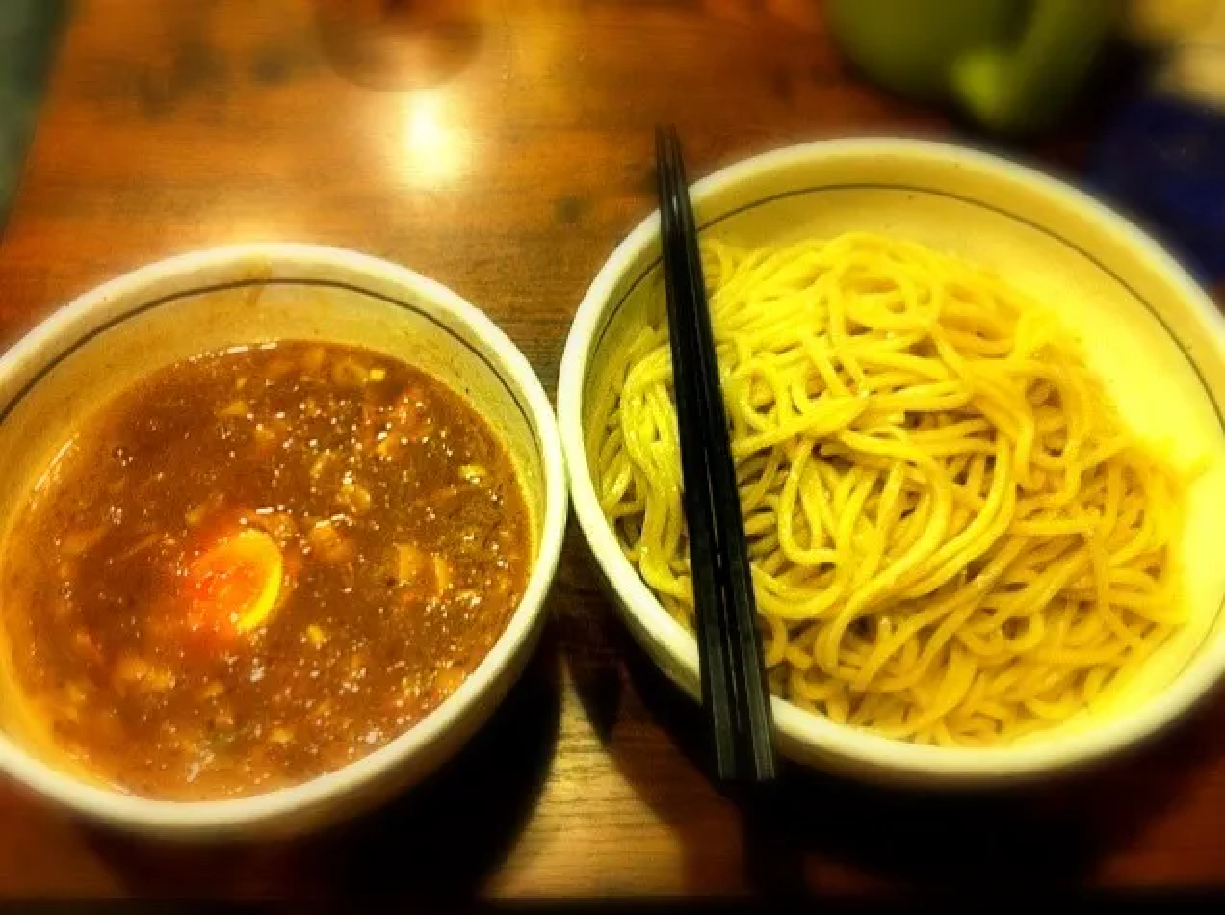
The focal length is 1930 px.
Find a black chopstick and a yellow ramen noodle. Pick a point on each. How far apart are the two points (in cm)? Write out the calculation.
Black chopstick: at (713, 497), depth ~ 58.8 cm
Yellow ramen noodle: at (906, 488), depth ~ 62.9 cm
Difference in the image plane ~ 6.5 cm
Depth difference = 62.9 - 58.8 = 4.1 cm
Total distance = sqrt(difference in the image plane**2 + depth difference**2) = sqrt(6.5**2 + 4.1**2) = 7.7 cm
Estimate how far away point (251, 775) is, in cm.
56.3
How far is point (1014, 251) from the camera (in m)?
0.687
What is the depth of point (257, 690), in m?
0.577
